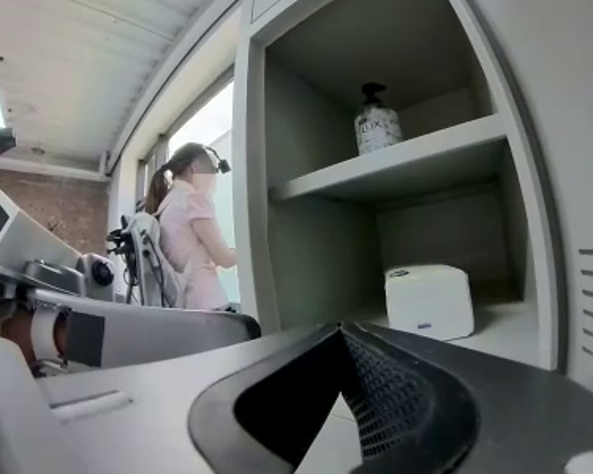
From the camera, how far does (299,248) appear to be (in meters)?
0.353

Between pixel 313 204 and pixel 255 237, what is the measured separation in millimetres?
127

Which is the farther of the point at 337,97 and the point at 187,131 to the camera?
the point at 187,131

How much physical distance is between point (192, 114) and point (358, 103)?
93.26 inches

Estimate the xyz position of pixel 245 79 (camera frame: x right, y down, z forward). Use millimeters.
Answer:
(-78, -213, 289)

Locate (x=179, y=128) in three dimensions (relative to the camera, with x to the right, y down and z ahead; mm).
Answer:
(-1350, -1156, 2441)

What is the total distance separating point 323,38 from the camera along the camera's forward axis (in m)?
0.280

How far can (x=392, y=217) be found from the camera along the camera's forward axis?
1.896 ft

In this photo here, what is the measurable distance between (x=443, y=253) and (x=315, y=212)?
1.146ft

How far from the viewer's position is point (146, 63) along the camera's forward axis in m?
1.829

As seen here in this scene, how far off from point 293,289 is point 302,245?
0.216 ft

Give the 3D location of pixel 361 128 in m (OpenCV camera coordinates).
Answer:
(0.109, -0.188, 0.375)

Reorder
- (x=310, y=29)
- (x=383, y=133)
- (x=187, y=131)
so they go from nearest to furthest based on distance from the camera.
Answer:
1. (x=310, y=29)
2. (x=383, y=133)
3. (x=187, y=131)

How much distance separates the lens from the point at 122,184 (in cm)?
307.9

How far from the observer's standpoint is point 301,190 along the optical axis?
30.6 cm

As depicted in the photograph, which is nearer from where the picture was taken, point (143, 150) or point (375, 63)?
point (375, 63)

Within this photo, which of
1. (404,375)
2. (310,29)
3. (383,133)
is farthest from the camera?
(383,133)

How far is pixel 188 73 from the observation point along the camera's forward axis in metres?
1.714

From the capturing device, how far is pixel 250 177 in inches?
11.69

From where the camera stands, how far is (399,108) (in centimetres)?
45.9

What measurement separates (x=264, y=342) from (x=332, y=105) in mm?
475

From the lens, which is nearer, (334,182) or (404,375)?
(404,375)

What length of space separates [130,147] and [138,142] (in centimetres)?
20.3
